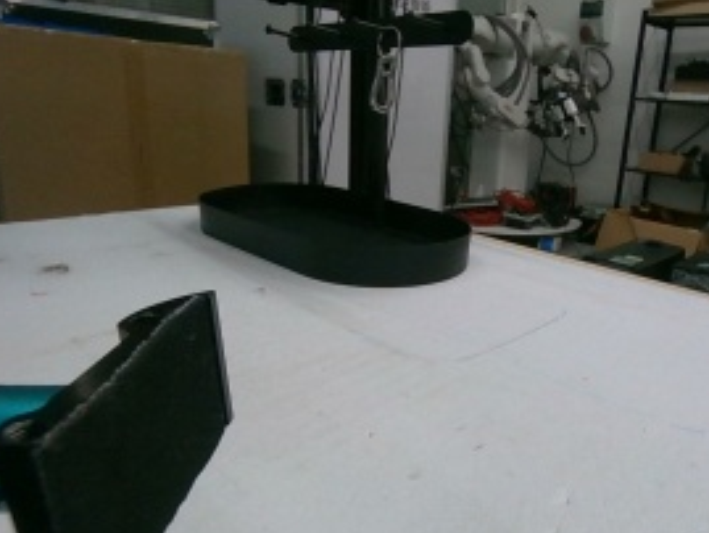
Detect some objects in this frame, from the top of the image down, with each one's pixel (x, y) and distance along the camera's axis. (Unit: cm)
1. brown cardboard box: [673, 164]; 297.3 cm
2. black oval tray: [322, 233]; 54.6 cm
3. white desk: [546, 238]; 320.5 cm

